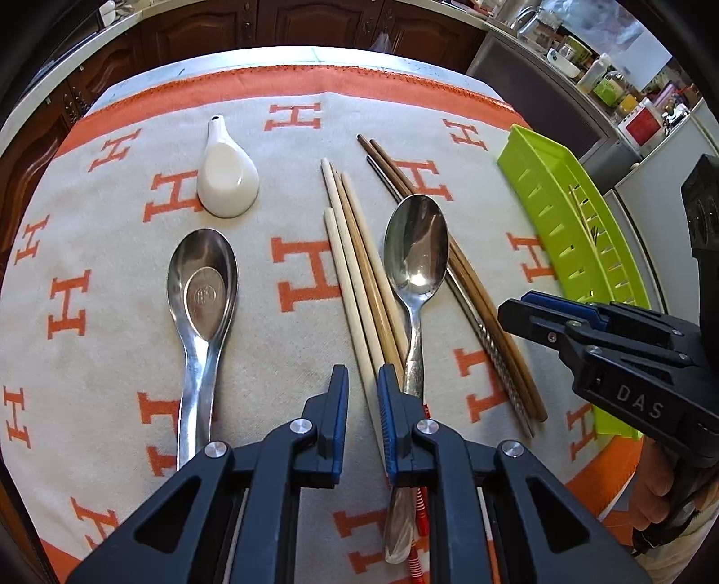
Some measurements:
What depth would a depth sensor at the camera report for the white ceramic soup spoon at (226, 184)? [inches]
5.5 in
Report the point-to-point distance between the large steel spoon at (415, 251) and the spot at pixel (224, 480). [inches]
5.4 in
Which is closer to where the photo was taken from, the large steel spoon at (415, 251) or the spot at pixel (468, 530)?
The spot at pixel (468, 530)
